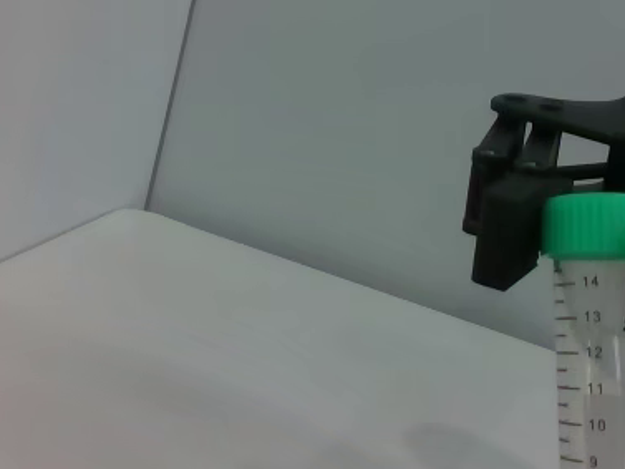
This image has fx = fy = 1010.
**Question:** Tell me the distance from the viewpoint to pixel <541, 375>. In centimetres, please.
**Answer:** 73.2

**Question:** Range to pixel <476, 400>, in centimetres?
**Answer:** 66.2

**Question:** What depth does the camera see pixel <257, 338> at, in centimetres?
**Answer:** 66.1

**Question:** Next: pixel <508, 448> or pixel <236, 7>, which is closer to the camera?
**Answer:** pixel <508, 448>

**Question:** What's the camera depth reading for pixel <146, 37>, in centimetres?
**Answer:** 73.8

